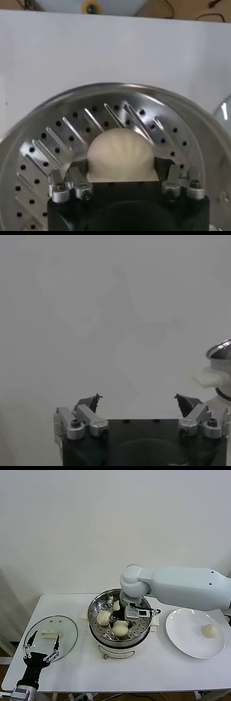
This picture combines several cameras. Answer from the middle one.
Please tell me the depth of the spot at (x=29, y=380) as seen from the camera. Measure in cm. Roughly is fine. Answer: 67 cm
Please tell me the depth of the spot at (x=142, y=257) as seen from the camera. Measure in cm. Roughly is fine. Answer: 63 cm
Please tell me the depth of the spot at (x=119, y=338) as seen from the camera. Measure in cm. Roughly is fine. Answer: 66 cm
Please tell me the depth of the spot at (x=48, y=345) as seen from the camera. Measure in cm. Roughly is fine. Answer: 66 cm
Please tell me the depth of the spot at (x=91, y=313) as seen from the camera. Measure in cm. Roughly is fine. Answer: 65 cm
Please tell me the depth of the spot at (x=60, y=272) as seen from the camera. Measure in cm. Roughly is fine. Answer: 64 cm
